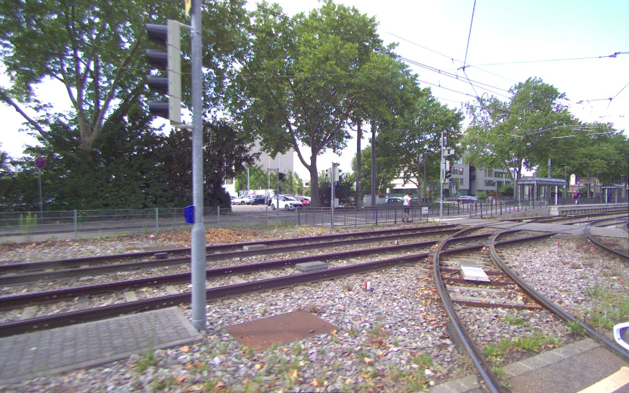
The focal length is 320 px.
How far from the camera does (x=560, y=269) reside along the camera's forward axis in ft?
22.3

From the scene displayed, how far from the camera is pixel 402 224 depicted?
15352mm

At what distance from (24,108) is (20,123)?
4.09 feet

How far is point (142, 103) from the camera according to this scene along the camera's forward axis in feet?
11.8

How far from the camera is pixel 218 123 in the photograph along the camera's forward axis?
24.3m

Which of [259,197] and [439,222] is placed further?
[259,197]

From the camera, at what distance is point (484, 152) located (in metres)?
51.8

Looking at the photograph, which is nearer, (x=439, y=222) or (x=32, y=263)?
(x=32, y=263)

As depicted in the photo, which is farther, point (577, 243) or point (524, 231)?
point (524, 231)

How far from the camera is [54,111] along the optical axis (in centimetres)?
1795

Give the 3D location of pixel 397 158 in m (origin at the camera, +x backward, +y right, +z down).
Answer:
(-40.82, 10.25, -4.88)

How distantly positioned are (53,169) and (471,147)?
2141 inches

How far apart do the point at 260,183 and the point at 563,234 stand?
6250 cm

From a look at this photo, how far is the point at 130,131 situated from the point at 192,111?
20805 millimetres

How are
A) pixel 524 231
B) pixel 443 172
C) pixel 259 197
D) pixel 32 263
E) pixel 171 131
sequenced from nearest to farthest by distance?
pixel 32 263
pixel 524 231
pixel 443 172
pixel 171 131
pixel 259 197

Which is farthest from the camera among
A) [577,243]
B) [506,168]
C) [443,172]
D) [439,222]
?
[506,168]

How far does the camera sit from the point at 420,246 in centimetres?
1014

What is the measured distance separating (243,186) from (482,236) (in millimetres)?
60384

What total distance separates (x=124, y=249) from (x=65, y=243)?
2.20 meters

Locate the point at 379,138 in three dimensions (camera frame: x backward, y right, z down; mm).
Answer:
(-34775, 6709, -6292)

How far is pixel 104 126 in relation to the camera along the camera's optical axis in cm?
1894

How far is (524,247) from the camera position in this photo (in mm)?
9595

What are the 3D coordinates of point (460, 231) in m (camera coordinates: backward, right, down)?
(-14.08, 6.25, 1.36)
